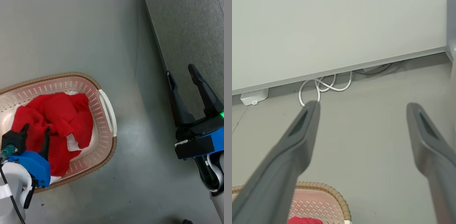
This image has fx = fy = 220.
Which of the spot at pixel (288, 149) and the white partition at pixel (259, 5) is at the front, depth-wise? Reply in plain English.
The spot at pixel (288, 149).
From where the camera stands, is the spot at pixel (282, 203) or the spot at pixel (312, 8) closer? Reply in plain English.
Going with the spot at pixel (282, 203).
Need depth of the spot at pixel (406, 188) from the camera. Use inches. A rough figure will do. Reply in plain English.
19 inches.
